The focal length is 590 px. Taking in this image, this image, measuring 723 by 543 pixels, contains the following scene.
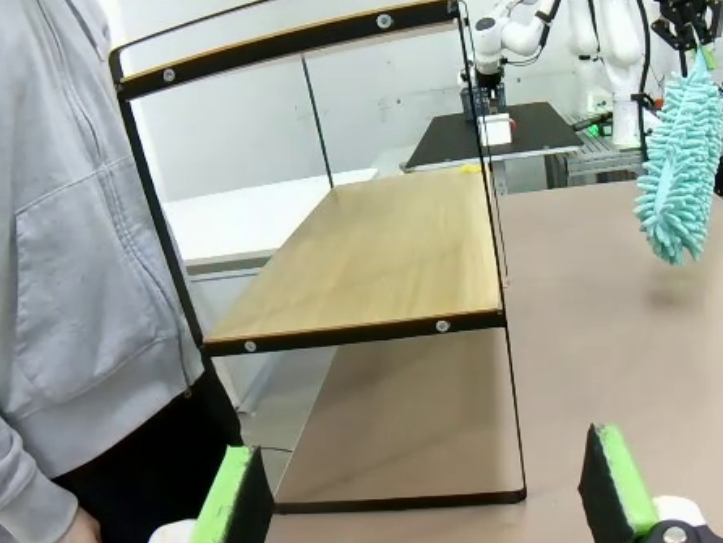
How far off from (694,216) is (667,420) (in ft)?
0.859

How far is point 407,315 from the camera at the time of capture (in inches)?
14.05

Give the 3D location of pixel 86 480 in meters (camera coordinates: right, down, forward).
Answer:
(-0.296, 0.223, 0.558)

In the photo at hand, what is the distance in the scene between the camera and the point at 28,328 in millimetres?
503

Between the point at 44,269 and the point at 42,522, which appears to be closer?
the point at 42,522

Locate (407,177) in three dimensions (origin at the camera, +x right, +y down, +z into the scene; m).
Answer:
(0.056, -0.114, 0.704)

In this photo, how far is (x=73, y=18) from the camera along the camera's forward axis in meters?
0.594

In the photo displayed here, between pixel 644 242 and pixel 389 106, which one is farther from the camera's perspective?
pixel 389 106

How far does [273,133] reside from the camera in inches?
114.97

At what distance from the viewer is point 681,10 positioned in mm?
702

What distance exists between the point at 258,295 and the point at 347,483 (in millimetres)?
169

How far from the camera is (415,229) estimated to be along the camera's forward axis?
513mm

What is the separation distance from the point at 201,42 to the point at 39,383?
0.377 metres

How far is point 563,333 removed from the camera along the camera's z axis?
0.601m

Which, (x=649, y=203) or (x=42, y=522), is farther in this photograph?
(x=649, y=203)

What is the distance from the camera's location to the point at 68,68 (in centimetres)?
56.7

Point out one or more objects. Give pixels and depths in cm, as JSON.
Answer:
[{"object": "grey hoodie", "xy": [4, 203], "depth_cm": 47.2}]

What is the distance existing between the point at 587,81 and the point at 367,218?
2421mm
